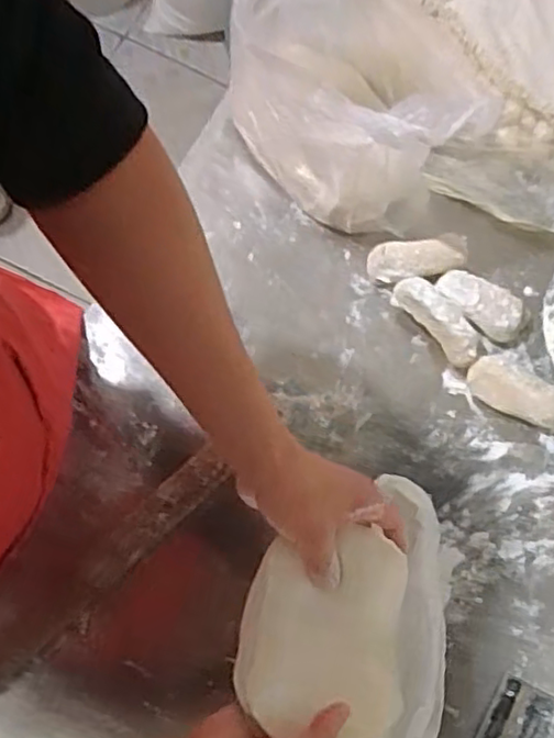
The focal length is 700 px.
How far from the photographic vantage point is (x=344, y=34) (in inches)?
27.66

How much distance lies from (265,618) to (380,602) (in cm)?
8.8

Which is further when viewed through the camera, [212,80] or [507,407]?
[212,80]

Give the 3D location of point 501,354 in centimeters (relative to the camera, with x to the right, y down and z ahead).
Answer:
(21.8, -1.2, 66.4)

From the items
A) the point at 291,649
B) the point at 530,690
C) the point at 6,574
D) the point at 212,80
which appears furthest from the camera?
the point at 212,80

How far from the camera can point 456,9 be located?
2.421 feet

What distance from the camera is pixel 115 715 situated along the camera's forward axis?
572 mm

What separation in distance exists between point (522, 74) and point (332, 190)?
0.219 meters

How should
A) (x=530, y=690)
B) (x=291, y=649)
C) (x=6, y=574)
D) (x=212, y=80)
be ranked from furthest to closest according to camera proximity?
(x=212, y=80)
(x=6, y=574)
(x=530, y=690)
(x=291, y=649)

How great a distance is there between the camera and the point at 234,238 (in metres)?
0.713

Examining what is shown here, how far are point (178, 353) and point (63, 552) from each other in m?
0.266

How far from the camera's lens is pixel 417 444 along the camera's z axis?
0.643 metres

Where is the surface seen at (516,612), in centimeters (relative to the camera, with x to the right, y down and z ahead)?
(21.3, 21.6, 57.8)

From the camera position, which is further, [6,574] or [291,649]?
[6,574]

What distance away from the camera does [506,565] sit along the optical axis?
1.949 ft

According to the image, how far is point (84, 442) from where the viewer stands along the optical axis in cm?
65.0

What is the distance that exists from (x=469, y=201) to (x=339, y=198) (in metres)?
0.143

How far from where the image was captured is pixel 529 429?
63.5 centimetres

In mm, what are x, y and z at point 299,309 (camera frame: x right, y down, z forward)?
(24, -54, 692)

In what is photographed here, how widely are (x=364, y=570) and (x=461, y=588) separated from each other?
0.456 feet

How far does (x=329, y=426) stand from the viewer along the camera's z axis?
65.7 centimetres

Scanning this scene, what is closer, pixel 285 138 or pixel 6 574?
pixel 6 574

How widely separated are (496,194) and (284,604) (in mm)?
462
